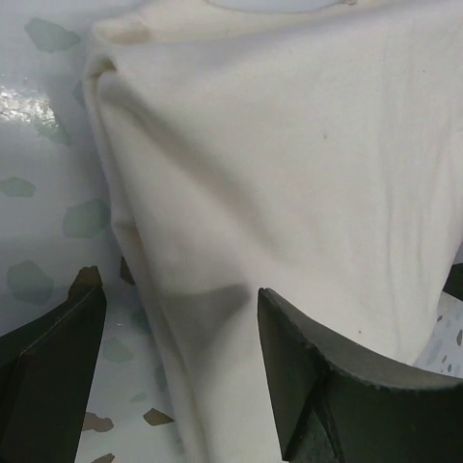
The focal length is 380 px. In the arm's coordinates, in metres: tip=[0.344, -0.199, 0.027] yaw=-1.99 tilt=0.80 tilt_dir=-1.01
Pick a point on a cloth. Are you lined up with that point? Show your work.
Cloth: at (283, 151)
Going straight down, the gripper lands at: (168, 289)
Offset right in the image ≈ 0.060 m
Offset up in the image ≈ 0.056 m
Image right, in the arm's axes = (cos(yaw), sin(yaw)) = (cos(-1.99), sin(-1.99)) = (-0.407, -0.913)
Image up, in the arm's axes = (-sin(yaw), cos(yaw)) = (0.913, -0.407)
Move = offset right × image right + offset up × image up = 0.060 × (-0.407, -0.913) + 0.056 × (0.913, -0.407) = (0.027, -0.078) m
Target = tip + move = (0.344, -0.199) + (0.027, -0.078) = (0.371, -0.277) m
Length of the move = √(0.027² + (-0.078)²) = 0.083 m
Lined up (within 0.02 m)? 0.083 ≥ 0.02, so no
